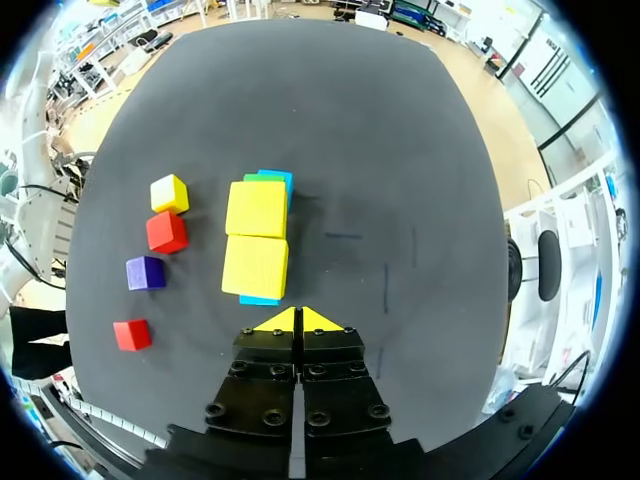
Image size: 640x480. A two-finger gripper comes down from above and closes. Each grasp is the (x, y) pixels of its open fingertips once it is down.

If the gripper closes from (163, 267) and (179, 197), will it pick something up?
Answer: No

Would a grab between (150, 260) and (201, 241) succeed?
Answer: No

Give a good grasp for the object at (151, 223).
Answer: [[148, 243], [198, 226]]

